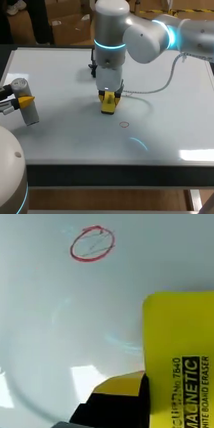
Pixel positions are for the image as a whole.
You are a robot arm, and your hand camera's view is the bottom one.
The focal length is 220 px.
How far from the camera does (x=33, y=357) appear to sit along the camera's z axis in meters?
0.168

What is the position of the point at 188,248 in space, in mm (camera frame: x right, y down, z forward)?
(49, -45, 120)

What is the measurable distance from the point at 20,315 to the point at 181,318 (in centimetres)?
13.4

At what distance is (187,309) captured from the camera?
0.093 m

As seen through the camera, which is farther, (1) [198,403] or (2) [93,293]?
(2) [93,293]

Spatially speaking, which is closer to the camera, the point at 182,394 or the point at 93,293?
the point at 182,394

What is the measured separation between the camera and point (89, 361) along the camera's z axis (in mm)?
148

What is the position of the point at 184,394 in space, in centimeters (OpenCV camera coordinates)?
(3.3, 3.5, 9.3)

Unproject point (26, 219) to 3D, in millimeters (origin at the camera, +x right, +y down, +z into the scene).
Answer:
(-81, -82, 172)

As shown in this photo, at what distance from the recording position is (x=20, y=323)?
0.567ft

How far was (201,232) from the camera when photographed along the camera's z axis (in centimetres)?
11.7

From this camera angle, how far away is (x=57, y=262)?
0.156 meters

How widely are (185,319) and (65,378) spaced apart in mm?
103

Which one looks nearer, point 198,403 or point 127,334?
point 198,403

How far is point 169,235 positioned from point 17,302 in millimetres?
133

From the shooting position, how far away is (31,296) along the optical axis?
0.548ft

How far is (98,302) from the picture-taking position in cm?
14.4

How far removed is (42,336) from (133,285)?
8.2cm

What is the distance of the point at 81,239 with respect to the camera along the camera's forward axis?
14.9cm

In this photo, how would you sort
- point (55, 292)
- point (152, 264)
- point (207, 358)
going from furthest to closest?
point (55, 292) > point (152, 264) > point (207, 358)

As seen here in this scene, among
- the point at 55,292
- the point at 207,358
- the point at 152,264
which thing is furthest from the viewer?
the point at 55,292

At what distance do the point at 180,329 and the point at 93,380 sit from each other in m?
0.080

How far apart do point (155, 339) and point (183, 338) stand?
0.013m
